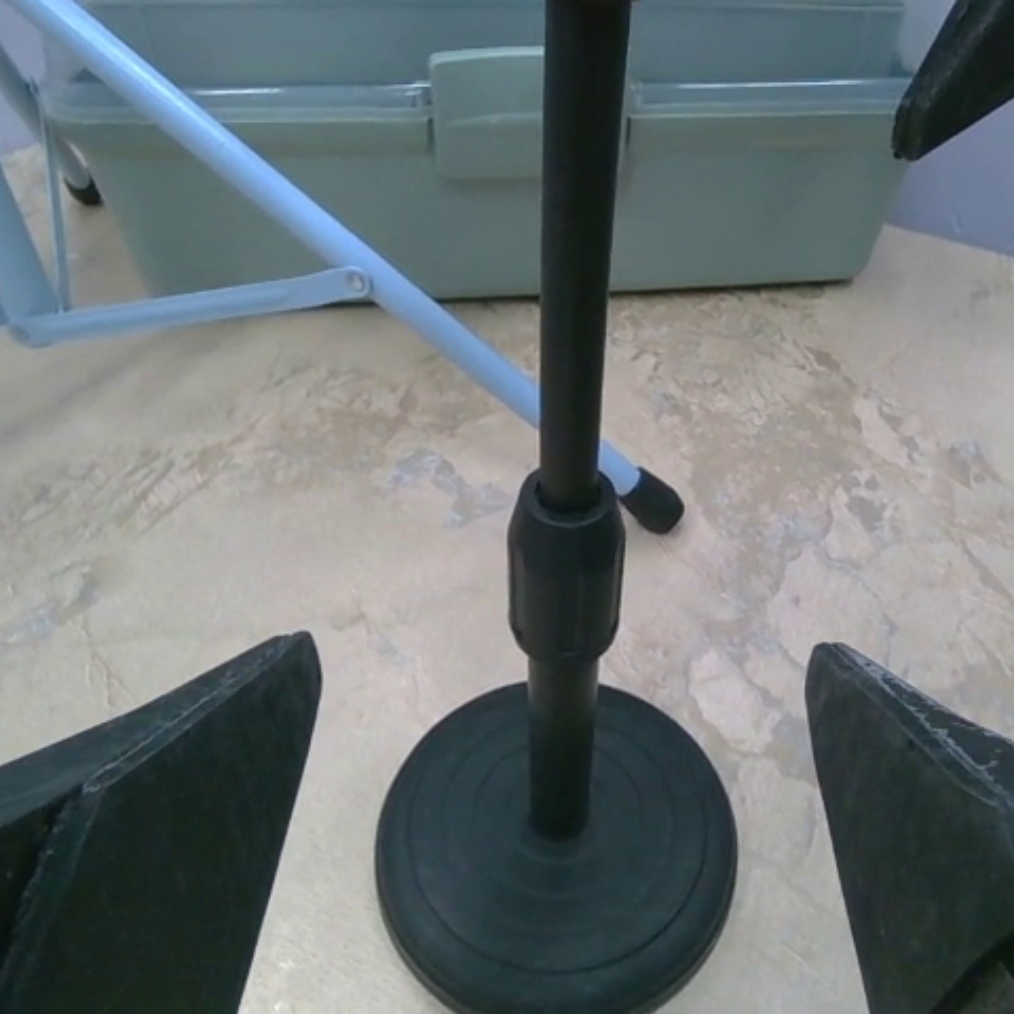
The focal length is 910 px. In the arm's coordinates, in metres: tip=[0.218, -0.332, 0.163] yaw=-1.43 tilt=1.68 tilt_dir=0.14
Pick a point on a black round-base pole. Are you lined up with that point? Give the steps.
Black round-base pole: at (558, 822)
Spot straight below the gripper: (563, 1012)
Offset right in the image ≈ -0.002 m
Offset up in the image ≈ 0.040 m
Image right, in the arm's axes = (cos(yaw), sin(yaw)) = (cos(-1.43), sin(-1.43)) = (0.140, -0.990)
Image up, in the arm's axes = (-sin(yaw), cos(yaw)) = (0.990, 0.140)
Move = offset right · image right + offset up · image up = -0.002 · (0.140, -0.990) + 0.040 · (0.990, 0.140) = (0.039, 0.008) m
Goal = tip + move = (0.218, -0.332) + (0.039, 0.008) = (0.257, -0.324) m
Length of the move = √(0.039² + 0.008²) = 0.040 m
Lined up (within 0.02 m)? 0.040 ≥ 0.02, so no
